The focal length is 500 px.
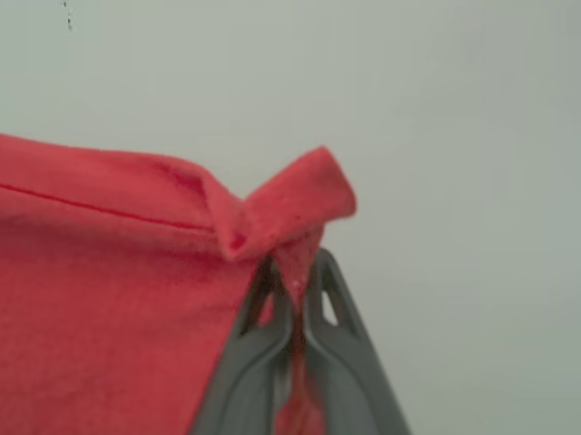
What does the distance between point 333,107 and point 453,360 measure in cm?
27.0

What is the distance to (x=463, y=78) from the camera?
409mm

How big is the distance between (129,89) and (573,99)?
1.300ft

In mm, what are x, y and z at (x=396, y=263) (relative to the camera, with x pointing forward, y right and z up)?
(467, 101, -43)

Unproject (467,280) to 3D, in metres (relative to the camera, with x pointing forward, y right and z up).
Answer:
(0.453, 0.163, -0.058)

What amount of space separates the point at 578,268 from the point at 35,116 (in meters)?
0.551

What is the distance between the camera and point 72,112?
512 mm

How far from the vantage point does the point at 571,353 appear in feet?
1.465

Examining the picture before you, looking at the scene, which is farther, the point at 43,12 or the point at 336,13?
the point at 43,12

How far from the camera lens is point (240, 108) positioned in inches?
18.32

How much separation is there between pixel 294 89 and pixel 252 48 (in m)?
0.053

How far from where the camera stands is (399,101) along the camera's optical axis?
427 millimetres

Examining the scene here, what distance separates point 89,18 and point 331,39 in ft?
0.781

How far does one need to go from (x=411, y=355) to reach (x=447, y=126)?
0.740 feet

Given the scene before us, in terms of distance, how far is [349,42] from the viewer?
426 millimetres

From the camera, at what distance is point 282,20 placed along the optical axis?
0.436m

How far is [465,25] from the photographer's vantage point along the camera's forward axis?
40.0cm

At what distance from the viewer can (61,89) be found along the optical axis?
1.664 ft

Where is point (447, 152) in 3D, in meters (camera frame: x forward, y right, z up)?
(0.428, 0.135, 0.056)

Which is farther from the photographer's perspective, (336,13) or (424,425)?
(424,425)
